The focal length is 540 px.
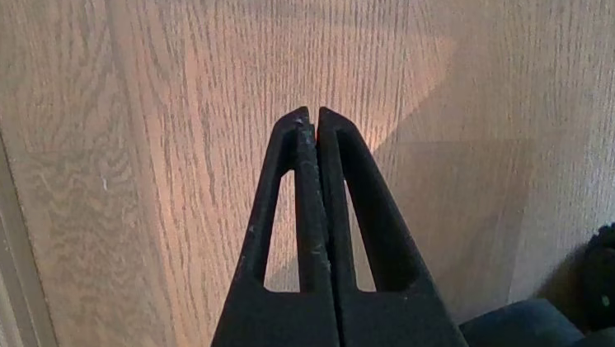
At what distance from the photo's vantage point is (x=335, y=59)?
473 mm

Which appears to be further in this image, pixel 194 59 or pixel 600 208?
pixel 600 208

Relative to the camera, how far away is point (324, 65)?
1.561ft

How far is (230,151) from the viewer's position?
1.656ft

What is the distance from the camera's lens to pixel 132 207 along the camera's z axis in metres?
0.52

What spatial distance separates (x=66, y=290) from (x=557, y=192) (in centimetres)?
50.8

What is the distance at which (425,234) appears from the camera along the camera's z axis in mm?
561

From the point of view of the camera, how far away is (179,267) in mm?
555

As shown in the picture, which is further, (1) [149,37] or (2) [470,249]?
(2) [470,249]

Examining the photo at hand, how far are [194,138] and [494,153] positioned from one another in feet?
0.93

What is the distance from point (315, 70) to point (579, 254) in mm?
342

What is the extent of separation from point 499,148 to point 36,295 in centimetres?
48.1

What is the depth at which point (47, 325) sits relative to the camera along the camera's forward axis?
0.56 m

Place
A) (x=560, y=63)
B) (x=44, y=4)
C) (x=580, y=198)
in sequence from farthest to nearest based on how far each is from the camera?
1. (x=580, y=198)
2. (x=560, y=63)
3. (x=44, y=4)

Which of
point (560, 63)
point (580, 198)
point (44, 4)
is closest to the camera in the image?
point (44, 4)

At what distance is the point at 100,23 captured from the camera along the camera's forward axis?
1.437 ft

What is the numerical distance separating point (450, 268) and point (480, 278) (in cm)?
3.5

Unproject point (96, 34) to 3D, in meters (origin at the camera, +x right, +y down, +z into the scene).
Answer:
(-0.180, -0.118, 0.441)

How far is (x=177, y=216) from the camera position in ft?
1.73

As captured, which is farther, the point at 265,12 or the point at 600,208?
the point at 600,208

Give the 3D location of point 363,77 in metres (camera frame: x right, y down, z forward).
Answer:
(0.048, -0.086, 0.483)

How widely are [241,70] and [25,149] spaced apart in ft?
0.70

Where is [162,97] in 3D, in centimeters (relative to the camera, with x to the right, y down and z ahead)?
(-13.1, -6.8, 47.3)
